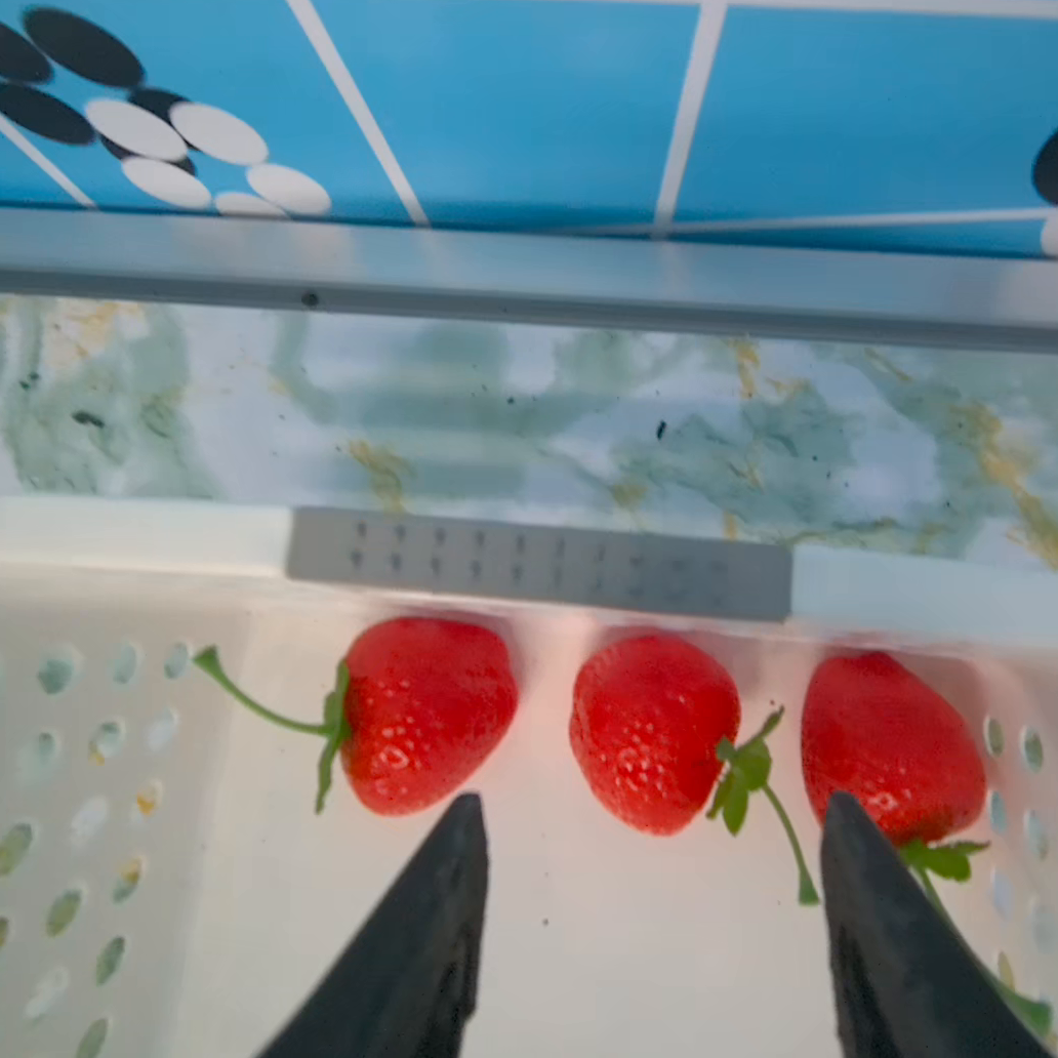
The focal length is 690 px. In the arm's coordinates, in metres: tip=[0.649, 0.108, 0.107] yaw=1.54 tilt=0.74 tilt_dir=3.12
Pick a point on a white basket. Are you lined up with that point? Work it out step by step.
White basket: pixel (38, 541)
Going straight down, the gripper lands at: (638, 769)
Offset right in the picture ~ -0.093 m
Offset up in the picture ~ 0.037 m
Picture right, in the arm's axes = (cos(yaw), sin(yaw)) = (cos(1.54), sin(1.54)) = (0.031, 1.000)
Picture up, in the arm's axes = (-sin(yaw), cos(yaw)) = (-1.000, 0.031)
Move = offset right * picture right + offset up * picture up = -0.093 * (0.031, 1.000) + 0.037 * (-1.000, 0.031) = (-0.040, -0.092) m
New position = tip + move = (0.649, 0.108) + (-0.040, -0.092) = (0.609, 0.016) m
Distance to move = sqrt((-0.040)**2 + (-0.092)**2) = 0.100 m
Lined up (within 0.02 m)? 0.100 >= 0.02, so no
